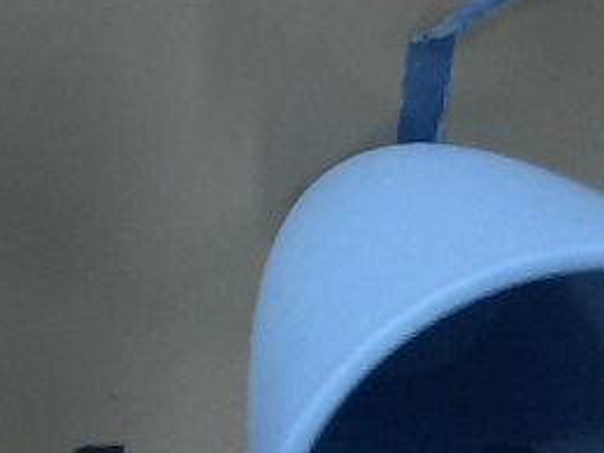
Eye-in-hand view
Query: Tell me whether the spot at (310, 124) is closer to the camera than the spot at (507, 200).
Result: no
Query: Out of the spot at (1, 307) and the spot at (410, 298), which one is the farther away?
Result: spot at (1, 307)
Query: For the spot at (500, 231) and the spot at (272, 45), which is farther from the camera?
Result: spot at (272, 45)
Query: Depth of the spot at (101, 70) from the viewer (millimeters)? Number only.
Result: 214
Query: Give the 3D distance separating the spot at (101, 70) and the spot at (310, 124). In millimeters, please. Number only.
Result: 45
